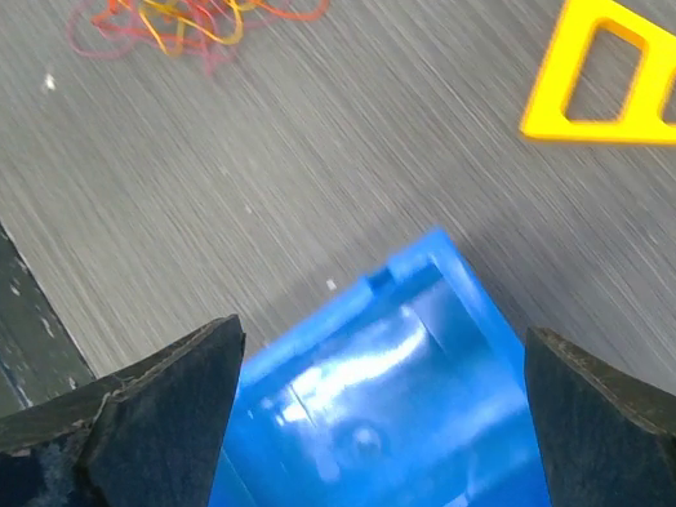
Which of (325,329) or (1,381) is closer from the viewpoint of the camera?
(325,329)

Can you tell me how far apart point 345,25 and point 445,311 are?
208 mm

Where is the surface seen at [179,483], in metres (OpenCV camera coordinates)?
(-0.031, 0.045, 0.111)

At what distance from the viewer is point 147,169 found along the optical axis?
430mm

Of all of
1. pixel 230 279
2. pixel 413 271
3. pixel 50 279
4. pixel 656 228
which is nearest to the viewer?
pixel 413 271

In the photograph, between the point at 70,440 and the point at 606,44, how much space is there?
36.6 centimetres

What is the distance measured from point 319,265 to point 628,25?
0.803ft

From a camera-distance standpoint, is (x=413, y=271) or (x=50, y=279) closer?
(x=413, y=271)

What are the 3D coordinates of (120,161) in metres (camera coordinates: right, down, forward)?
(-0.161, -0.068, 0.438)

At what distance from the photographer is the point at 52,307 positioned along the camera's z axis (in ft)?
1.474

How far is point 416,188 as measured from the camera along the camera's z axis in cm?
37.0

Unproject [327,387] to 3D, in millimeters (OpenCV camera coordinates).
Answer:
(-6, 91, 378)

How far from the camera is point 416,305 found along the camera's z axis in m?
0.363

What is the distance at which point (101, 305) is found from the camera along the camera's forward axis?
436 mm

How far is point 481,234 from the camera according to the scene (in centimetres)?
35.5

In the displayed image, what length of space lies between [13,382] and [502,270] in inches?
15.05

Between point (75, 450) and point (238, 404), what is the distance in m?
0.322

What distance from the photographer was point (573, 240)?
1.110ft

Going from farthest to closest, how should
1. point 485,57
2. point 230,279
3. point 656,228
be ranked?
point 230,279 > point 485,57 > point 656,228

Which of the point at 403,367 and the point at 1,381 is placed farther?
the point at 1,381

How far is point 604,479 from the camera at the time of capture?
8.9 cm

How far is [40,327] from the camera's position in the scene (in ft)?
1.474

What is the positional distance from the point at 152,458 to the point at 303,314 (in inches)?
11.43
